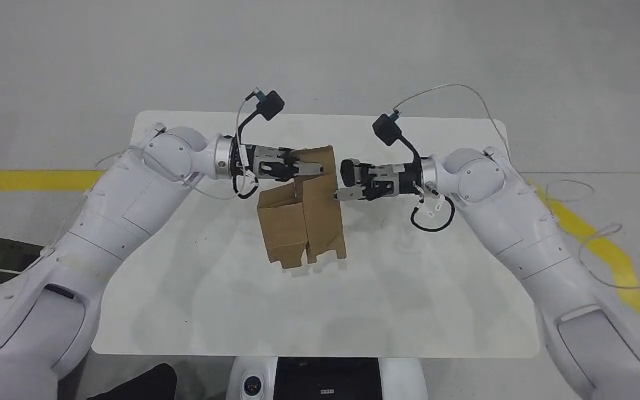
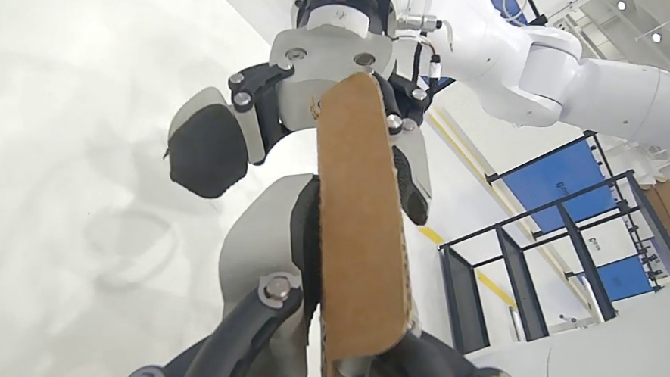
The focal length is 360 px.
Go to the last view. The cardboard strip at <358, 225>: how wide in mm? 23
